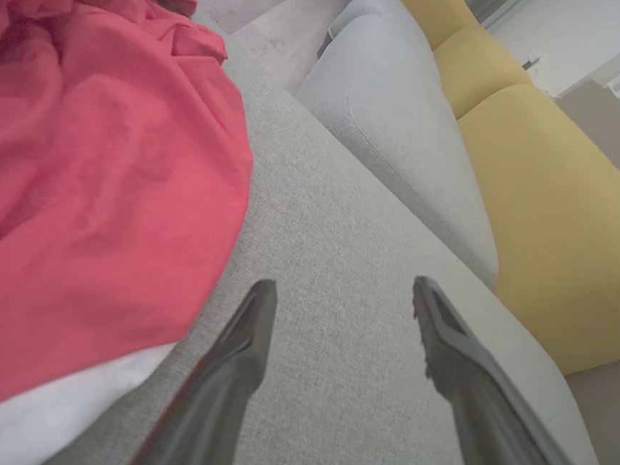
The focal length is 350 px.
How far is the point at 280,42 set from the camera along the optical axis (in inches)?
59.58

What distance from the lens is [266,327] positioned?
0.302 ft

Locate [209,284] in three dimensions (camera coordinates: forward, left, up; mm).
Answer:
(164, 46, -24)

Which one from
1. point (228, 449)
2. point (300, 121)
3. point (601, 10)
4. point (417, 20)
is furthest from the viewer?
point (417, 20)

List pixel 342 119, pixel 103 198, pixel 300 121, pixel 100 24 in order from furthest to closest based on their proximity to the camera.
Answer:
pixel 342 119, pixel 300 121, pixel 100 24, pixel 103 198

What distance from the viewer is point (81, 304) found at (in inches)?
4.86

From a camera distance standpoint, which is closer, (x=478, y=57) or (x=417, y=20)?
(x=478, y=57)

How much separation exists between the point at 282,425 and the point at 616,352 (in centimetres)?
95.7

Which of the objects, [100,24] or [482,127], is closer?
[100,24]

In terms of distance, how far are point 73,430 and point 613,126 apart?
1818mm

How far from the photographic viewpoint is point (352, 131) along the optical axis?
0.623 meters

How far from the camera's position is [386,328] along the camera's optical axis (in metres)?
0.263

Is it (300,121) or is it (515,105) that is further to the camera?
(515,105)

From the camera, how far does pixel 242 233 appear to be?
0.218 metres

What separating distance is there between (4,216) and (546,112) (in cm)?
148.7

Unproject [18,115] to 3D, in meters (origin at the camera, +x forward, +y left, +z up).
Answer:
(0.144, 0.112, 0.045)

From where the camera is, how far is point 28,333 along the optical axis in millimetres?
111

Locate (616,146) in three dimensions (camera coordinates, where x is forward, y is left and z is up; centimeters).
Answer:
(122.9, -116.4, 33.4)

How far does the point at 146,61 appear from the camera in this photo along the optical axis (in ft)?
0.621

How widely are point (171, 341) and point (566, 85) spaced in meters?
2.170

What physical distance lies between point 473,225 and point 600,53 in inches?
63.24

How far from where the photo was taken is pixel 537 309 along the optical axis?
0.743 meters
